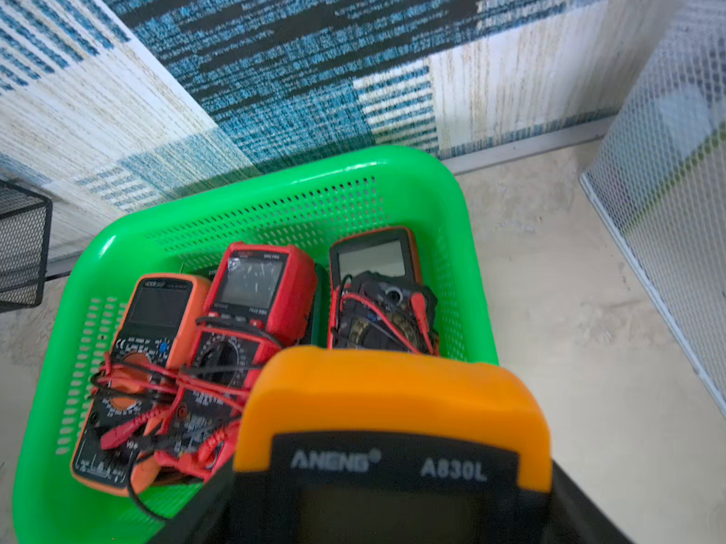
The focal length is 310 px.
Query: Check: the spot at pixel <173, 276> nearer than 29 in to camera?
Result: yes
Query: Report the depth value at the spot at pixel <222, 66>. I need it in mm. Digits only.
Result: 271
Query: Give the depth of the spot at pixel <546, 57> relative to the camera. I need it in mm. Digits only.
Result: 270
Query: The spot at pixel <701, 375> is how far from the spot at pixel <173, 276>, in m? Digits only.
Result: 0.457
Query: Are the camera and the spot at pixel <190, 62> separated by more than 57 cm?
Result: no
